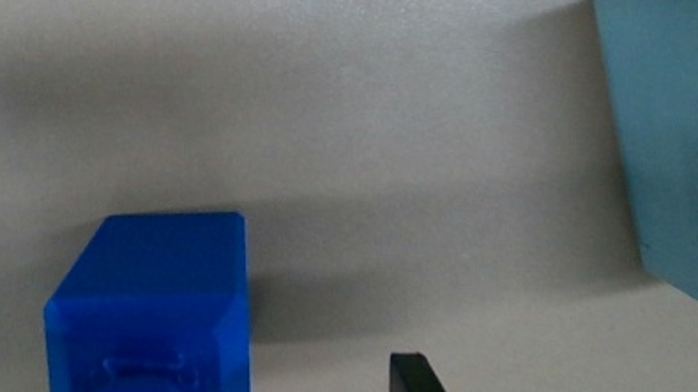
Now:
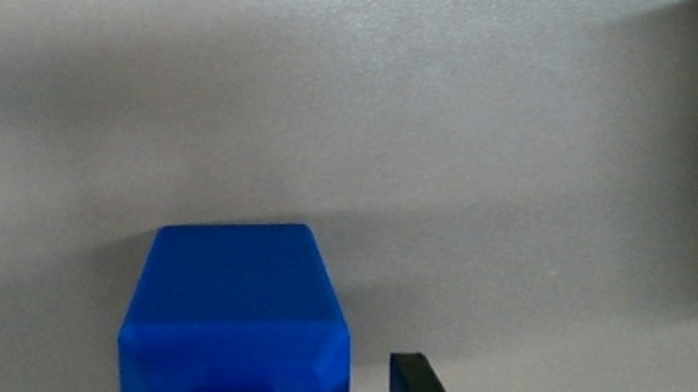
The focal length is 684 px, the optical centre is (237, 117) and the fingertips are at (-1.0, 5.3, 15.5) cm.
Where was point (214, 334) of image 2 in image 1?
[126, 306]
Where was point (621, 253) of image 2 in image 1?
[527, 236]
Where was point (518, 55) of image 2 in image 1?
[426, 55]
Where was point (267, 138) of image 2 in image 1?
[200, 134]
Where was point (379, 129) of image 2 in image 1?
[300, 125]
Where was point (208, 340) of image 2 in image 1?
[120, 311]
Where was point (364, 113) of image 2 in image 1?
[287, 110]
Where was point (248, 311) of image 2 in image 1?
[159, 286]
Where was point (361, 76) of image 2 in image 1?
[282, 77]
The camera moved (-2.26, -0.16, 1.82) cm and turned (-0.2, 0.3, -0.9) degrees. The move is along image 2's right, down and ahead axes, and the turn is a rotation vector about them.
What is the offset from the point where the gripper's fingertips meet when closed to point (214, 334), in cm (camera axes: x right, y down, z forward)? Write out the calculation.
Same point in image 1: (126, 306)
Lens distortion: small
Corrected for the turn = (126, 306) rotated by (0.2, -0.3, 0.9) degrees = (119, 302)
Shift in x = 119 - 214 = -95 px
Pixels from centre = 119 - 237 = -118 px
Depth = (focal length * move right - pixels from centre * move ahead) / shift = (684 * (-2.26) - (-118) * 1.82) / (-95) = (-1545.84 - (-214.76)) / (-95) = -1331.08 / (-95) = 14.0 cm
Right of the camera = (x - centre x) * depth / focal length = (214 - 237) * 14.0 / 684 = -0.5 cm
Down from the camera = (y - centre y) * depth / focal length = (334 - 117) * 14.0 / 684 = 4.4 cm
Offset = (right, down, depth) - fingertips = (-0.5, 4.4, 14.0) - (-1.0, 5.3, 15.5) = (0.5, -0.9, -1.5) cm
Between the fingers? yes
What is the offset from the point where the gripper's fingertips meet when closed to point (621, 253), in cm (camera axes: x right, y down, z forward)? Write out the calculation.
Same point in image 1: (527, 236)
Lens distortion: small
Corrected for the turn = (527, 236) rotated by (0.2, -0.3, 0.9) degrees = (521, 238)
Shift in x = 521 - 621 = -100 px
Pixels from centre = 521 - 237 = 284 px
Depth = (focal length * move right - pixels from centre * move ahead) / shift = (684 * (-2.26) - 284 * 1.82) / (-100) = (-1545.84 - 516.88) / (-100) = -2062.72 / (-100) = 20.6 cm
Right of the camera = (x - centre x) * depth / focal length = (621 - 237) * 20.6 / 684 = 11.6 cm
Down from the camera = (y - centre y) * depth / focal length = (253 - 117) * 20.6 / 684 = 4.1 cm
Offset = (right, down, depth) - fingertips = (11.6, 4.1, 20.6) - (-1.0, 5.3, 15.5) = (12.6, -1.2, 5.1) cm
Between the fingers? no
